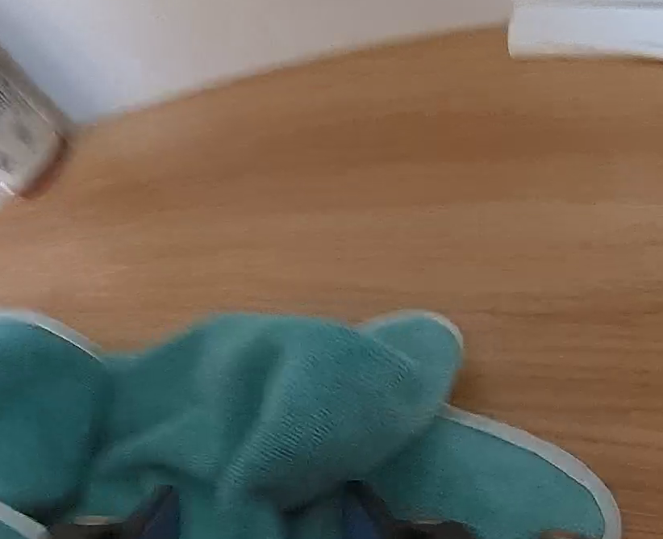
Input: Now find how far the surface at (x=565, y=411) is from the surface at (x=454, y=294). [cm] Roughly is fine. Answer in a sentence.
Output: A straight line from the surface at (x=454, y=294) to the surface at (x=565, y=411) would be 6 cm long.
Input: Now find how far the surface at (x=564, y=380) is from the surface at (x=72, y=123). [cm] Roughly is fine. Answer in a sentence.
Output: A straight line from the surface at (x=72, y=123) to the surface at (x=564, y=380) would be 46 cm long.
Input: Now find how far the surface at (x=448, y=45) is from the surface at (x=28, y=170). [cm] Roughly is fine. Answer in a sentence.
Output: A straight line from the surface at (x=28, y=170) to the surface at (x=448, y=45) would be 35 cm long.
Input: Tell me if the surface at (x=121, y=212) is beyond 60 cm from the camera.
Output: No.
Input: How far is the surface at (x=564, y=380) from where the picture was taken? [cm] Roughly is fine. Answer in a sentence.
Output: The surface at (x=564, y=380) lies at roughly 19 cm from the camera.
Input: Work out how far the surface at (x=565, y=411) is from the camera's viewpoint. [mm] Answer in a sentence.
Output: Along the camera's viewing axis, the surface at (x=565, y=411) is 181 mm out.
